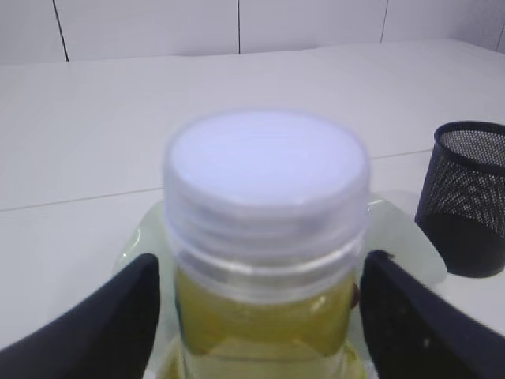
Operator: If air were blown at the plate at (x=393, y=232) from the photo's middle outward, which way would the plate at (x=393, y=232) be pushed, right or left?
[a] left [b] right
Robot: b
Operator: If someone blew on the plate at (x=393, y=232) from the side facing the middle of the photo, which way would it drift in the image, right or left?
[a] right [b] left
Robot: a
